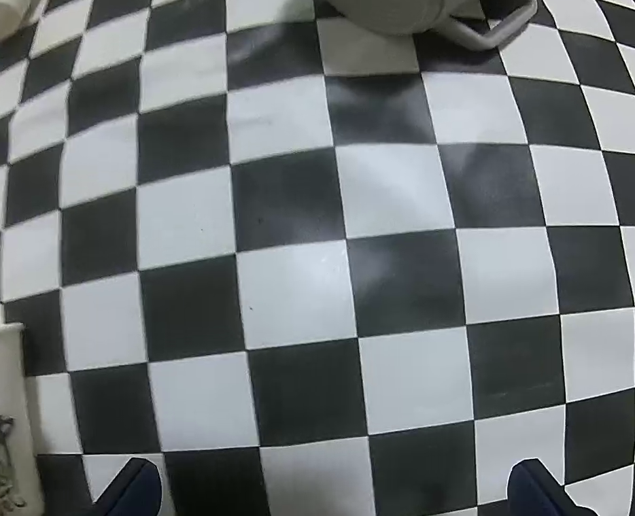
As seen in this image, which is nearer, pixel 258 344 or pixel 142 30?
pixel 258 344

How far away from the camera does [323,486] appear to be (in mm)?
119

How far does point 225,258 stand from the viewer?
0.440 feet

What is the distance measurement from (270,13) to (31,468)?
21.0 cm

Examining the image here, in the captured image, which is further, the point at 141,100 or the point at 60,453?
the point at 141,100

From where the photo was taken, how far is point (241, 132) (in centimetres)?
14.2

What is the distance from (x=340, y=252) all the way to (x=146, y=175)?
0.245 feet

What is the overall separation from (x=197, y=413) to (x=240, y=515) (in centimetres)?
3.8

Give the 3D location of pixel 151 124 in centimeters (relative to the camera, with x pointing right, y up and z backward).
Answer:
(-6.1, 5.3, -14.5)

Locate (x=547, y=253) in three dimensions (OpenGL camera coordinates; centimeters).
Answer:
(7.9, 0.5, -13.0)

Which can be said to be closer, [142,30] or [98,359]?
[98,359]

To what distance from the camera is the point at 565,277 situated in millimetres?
128

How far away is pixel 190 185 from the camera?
139 millimetres

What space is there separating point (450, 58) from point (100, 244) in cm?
14.6

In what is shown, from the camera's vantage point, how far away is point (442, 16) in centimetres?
13.2

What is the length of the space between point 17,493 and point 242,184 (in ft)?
0.506

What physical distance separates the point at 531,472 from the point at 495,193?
9.0cm

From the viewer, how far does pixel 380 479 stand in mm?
119

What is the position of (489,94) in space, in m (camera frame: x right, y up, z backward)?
(0.063, 0.064, -0.141)

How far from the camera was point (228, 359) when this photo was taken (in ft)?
0.421

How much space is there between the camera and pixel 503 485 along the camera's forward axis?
0.116 m
